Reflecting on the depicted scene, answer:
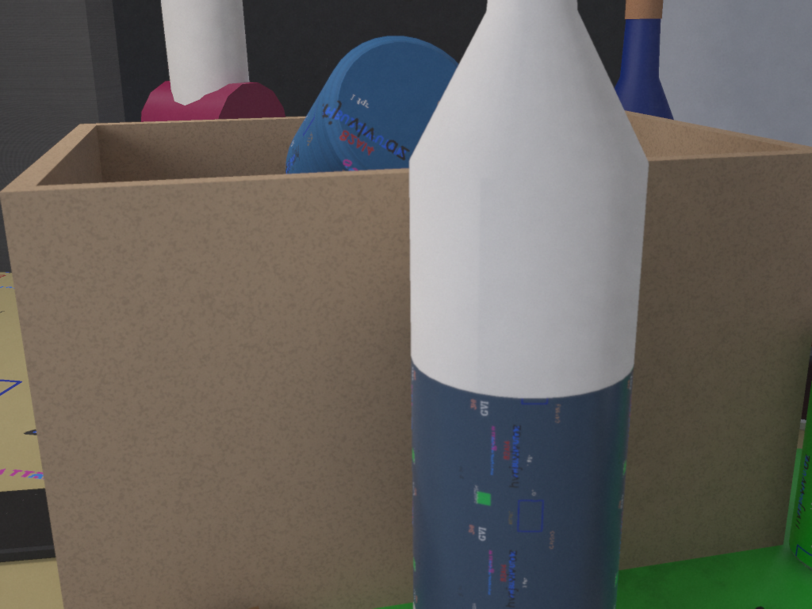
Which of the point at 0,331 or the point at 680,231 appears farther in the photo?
the point at 0,331

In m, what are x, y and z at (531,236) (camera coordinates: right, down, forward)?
(0.042, -0.023, 0.290)

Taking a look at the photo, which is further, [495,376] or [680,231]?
[680,231]

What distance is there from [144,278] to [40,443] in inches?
3.40

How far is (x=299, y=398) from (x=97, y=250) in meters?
0.109

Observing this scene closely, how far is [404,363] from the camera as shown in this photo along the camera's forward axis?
40.4cm

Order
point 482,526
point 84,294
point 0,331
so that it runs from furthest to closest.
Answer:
point 0,331, point 84,294, point 482,526

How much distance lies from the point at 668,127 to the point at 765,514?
0.242 m

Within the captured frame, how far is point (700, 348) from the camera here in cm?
43.9

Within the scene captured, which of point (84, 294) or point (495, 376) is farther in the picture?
point (84, 294)

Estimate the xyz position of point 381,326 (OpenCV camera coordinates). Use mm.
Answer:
(-11, 10, 396)

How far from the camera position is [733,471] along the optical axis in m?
0.467

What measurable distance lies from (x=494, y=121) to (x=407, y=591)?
258mm

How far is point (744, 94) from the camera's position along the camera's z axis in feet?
7.078

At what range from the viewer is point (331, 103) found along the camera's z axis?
0.438m

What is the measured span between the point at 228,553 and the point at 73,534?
70mm

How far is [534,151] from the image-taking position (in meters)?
0.286

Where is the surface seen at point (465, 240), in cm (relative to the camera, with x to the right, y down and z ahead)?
(2.1, -2.2, 29.8)

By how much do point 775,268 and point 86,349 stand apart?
32.8 centimetres

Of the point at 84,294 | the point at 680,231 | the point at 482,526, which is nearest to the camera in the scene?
the point at 482,526

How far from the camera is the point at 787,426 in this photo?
1.530 feet

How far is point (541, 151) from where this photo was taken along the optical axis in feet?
0.937

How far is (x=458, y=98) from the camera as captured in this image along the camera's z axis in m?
0.303
